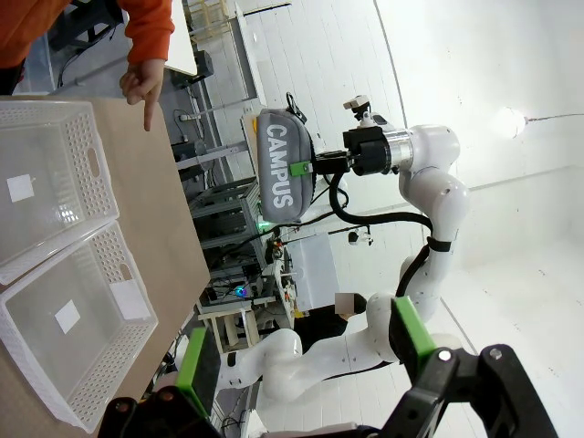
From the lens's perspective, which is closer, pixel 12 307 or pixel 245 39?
pixel 12 307

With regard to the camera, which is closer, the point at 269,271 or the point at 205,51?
the point at 269,271

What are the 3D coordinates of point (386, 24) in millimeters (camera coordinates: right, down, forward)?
(1084, -2312, 3248)

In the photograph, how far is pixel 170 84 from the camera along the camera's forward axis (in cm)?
296.3

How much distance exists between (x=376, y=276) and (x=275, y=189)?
380.3 centimetres

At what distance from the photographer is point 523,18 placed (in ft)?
9.619

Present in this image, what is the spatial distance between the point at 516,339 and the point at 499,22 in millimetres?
3738

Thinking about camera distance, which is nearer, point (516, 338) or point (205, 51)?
point (516, 338)

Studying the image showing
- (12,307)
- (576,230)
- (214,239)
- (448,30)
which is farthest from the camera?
(576,230)

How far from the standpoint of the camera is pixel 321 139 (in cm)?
376.0

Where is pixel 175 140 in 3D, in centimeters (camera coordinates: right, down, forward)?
(-110.2, -78.1, 292.4)

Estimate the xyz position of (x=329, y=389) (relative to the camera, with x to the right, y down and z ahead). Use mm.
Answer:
(355, 1581, 2893)

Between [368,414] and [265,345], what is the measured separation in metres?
2.138

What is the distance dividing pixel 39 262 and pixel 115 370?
0.220 metres

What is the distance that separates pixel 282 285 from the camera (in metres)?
2.674

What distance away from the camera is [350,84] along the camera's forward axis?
11.573 ft

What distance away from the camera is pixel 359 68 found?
345.9 centimetres

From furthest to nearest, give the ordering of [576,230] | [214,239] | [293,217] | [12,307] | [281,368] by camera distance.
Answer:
[576,230]
[214,239]
[281,368]
[293,217]
[12,307]

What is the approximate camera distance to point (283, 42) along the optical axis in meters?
3.421

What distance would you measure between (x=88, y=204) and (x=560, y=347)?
3644mm

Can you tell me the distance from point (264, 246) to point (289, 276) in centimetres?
32.8

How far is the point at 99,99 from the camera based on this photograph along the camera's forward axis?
1.994ft

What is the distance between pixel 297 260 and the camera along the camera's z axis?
2597 millimetres
